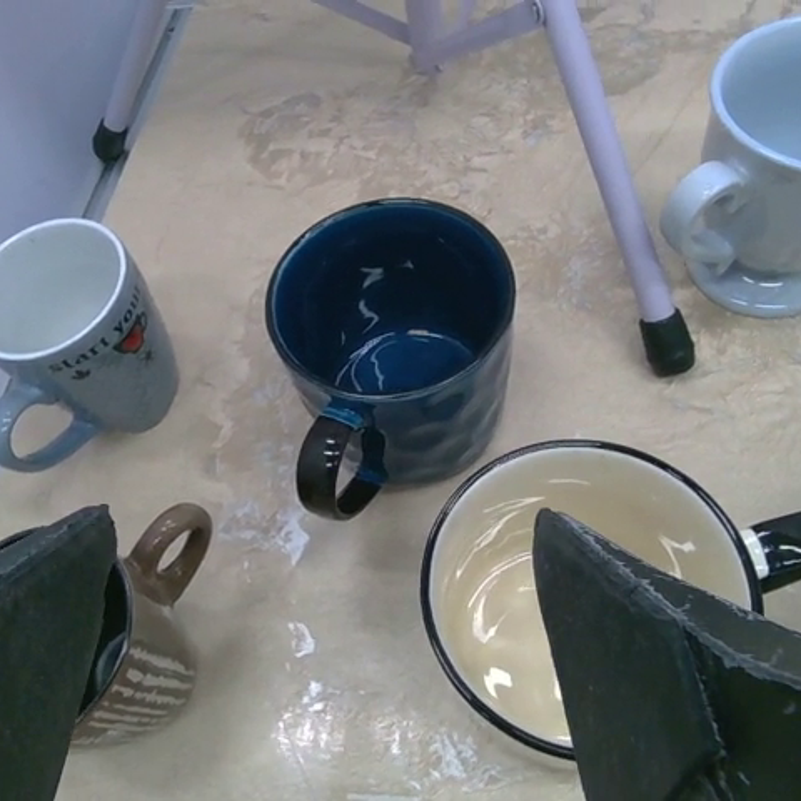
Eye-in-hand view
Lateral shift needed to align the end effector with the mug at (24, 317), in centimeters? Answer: 13.1 centimeters left
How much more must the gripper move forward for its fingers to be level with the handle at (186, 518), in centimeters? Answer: 5.0 centimeters
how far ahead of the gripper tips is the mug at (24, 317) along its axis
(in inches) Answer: 5.7 inches
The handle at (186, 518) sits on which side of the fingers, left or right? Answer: left
